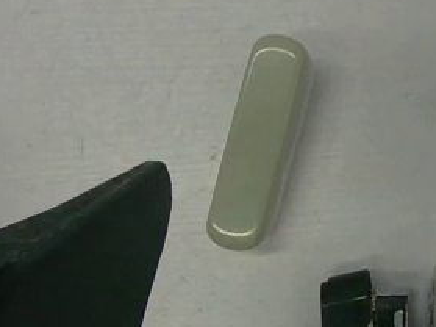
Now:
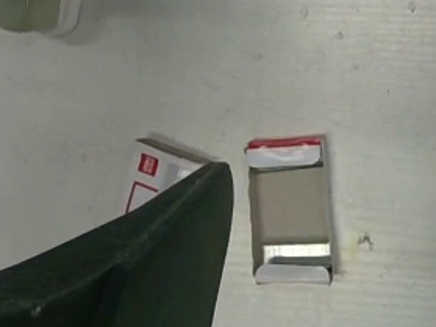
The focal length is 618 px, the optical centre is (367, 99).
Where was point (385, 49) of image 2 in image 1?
[226, 288]
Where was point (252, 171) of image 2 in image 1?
out of view
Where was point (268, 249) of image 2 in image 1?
out of view
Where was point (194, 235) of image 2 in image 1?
on the gripper
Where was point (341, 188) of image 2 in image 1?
out of view
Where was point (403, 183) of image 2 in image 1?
out of view
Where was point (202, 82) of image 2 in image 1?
out of view
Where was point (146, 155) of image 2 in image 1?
out of view
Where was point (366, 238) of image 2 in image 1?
out of view
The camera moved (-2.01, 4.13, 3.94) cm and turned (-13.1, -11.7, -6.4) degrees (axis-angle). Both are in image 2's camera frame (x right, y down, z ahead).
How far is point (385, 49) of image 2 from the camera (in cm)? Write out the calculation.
Match in image 1: (226, 288)
Lens distortion: small
Corrected for the turn = (226, 288) rotated by (13.1, 11.7, 6.4) degrees = (347, 129)
Parallax in y = 129 - 49 = 80 px
Pixels from centre = 129 - 99 = 30 px
Depth = (focal length × move down - pixels from centre × move ahead) / parallax = (618 × 4.13 - 30 × 3.94) / 80 = (2552.34 - 118.2) / 80 = 2434.14 / 80 = 30.4 cm
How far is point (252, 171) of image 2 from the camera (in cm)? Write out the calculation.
Match in image 1: out of view, so can't triangulate
Depth ≈ 30.6 cm
